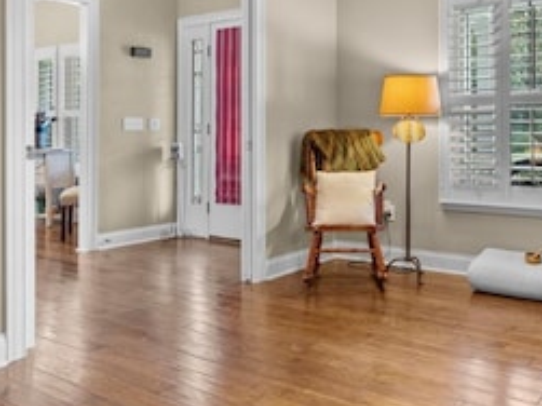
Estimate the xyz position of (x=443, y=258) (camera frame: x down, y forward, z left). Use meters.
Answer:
(0.40, 4.38, -1.32)

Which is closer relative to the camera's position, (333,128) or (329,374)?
(329,374)

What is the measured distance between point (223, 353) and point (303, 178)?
71.4 inches

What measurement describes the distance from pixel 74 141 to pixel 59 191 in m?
0.88

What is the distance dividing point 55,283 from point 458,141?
3050 mm

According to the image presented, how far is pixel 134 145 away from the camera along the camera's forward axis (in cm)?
599

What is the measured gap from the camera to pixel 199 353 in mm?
3053

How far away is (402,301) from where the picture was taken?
12.3 feet

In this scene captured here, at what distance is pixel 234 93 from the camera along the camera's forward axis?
581 cm

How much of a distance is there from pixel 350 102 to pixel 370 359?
8.26 feet

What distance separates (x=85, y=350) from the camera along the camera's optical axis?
125 inches

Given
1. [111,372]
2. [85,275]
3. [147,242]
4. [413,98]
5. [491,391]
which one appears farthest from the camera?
[147,242]

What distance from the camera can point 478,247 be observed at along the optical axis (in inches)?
165

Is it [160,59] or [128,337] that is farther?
[160,59]

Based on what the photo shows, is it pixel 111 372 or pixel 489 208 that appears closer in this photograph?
pixel 111 372

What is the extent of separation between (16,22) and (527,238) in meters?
3.32

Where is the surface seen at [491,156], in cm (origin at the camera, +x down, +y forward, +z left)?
(-34, 404, -159)

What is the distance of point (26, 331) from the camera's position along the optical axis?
3137 mm

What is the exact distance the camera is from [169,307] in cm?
384

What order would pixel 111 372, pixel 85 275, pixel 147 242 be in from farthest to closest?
1. pixel 147 242
2. pixel 85 275
3. pixel 111 372

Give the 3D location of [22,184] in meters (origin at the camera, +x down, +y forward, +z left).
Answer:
(-0.11, 3.01, 1.13)

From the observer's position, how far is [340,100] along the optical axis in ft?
16.0

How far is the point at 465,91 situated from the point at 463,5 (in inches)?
25.1
